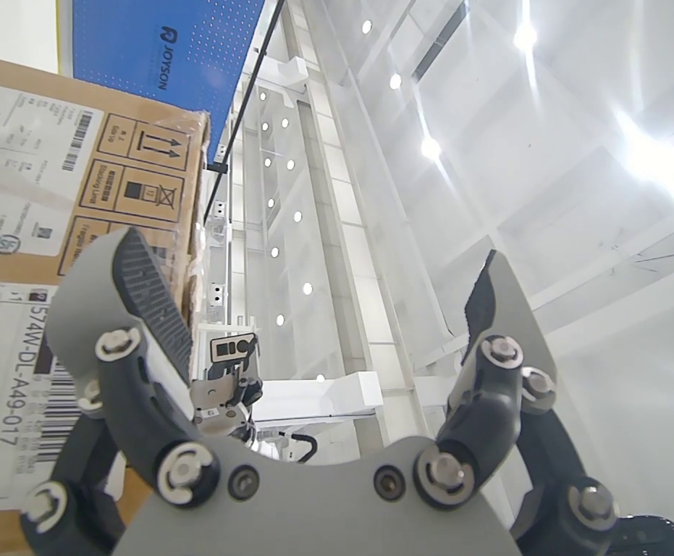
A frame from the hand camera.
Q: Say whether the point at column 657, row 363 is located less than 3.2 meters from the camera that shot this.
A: no
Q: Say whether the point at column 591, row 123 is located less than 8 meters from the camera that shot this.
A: yes
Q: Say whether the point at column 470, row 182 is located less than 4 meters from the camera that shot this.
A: no
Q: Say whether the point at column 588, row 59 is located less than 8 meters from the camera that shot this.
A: yes
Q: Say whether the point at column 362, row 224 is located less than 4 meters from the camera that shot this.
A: no
